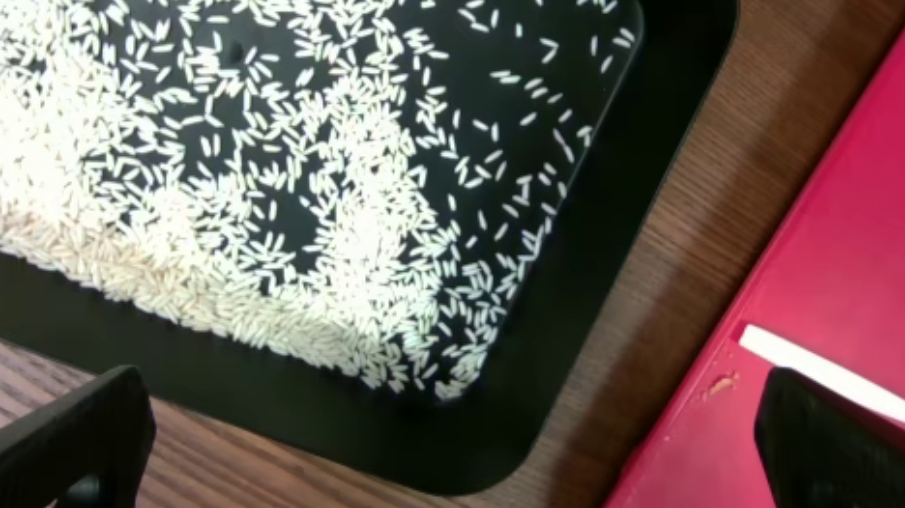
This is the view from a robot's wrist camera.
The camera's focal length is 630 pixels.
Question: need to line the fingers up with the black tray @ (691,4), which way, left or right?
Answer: right

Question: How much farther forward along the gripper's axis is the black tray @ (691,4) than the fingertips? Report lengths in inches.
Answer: 5.4 in.

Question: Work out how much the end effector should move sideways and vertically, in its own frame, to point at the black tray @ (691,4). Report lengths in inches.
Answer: Right: 3.0 in, then up: 1.3 in.

